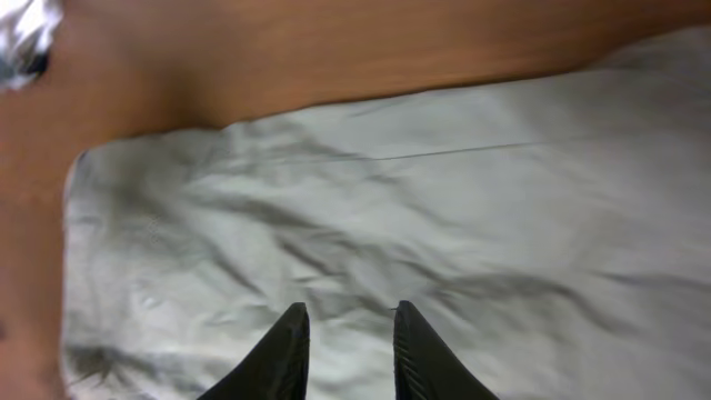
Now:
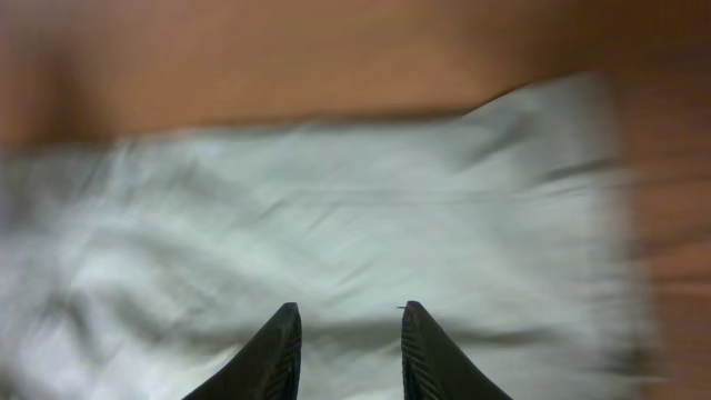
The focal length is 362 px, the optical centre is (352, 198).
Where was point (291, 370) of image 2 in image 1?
on the gripper
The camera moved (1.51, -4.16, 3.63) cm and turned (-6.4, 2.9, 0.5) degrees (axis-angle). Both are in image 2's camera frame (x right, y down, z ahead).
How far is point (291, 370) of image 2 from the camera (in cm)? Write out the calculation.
Match in image 1: it moves with the camera, so can't triangulate
Depth ≈ 9.0 cm
